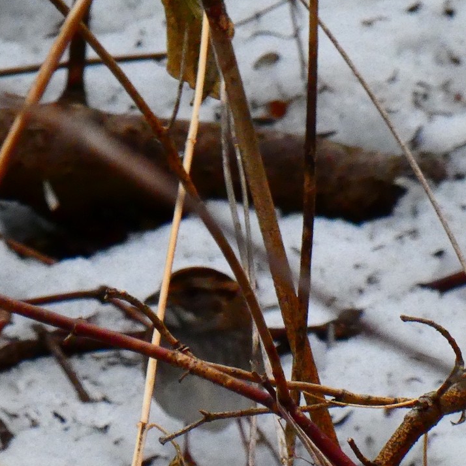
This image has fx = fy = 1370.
Let me know whether the white-throated sparrow exceeds 28 millimeters in width. Answer yes or no.
Answer: yes
